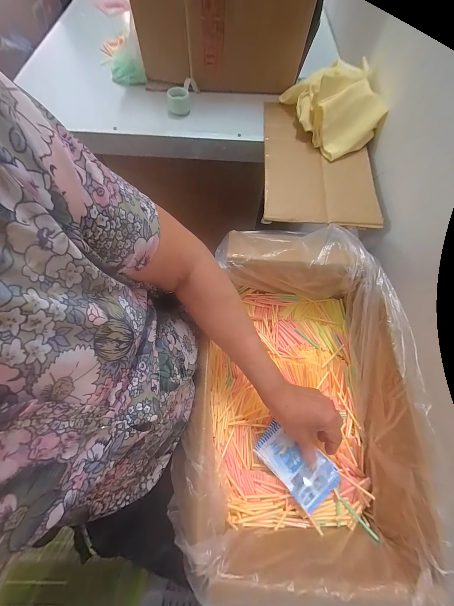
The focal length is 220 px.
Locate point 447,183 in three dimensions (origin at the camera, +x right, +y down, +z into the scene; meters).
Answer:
(0.462, -0.250, 0.458)

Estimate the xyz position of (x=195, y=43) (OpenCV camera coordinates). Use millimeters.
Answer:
(-75, -619, 521)

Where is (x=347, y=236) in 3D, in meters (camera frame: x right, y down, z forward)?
(0.201, -0.112, 0.365)

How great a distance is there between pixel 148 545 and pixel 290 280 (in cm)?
45.6

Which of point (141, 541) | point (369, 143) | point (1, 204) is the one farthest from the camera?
point (369, 143)

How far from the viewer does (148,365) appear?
229mm

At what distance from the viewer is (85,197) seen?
157mm

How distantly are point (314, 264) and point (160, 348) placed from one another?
0.891 feet

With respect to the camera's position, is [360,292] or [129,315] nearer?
[129,315]

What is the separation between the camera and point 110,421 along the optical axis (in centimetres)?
19.6

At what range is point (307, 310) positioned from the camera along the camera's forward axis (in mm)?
460

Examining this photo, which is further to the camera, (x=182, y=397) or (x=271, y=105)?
(x=271, y=105)

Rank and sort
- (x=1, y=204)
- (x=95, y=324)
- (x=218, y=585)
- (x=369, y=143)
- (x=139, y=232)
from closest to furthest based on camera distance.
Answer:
(x=1, y=204) → (x=95, y=324) → (x=139, y=232) → (x=218, y=585) → (x=369, y=143)

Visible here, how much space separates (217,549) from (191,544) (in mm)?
30

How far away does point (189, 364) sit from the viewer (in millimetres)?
303

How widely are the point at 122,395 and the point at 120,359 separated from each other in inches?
1.74

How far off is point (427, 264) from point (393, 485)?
1.959ft

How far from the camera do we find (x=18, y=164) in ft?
0.393

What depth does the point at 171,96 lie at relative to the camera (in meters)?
0.491

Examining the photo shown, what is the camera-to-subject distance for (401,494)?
28.5 cm

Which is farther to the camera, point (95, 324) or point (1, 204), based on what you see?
point (95, 324)

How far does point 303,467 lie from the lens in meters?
0.328

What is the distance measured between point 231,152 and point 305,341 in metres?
0.472
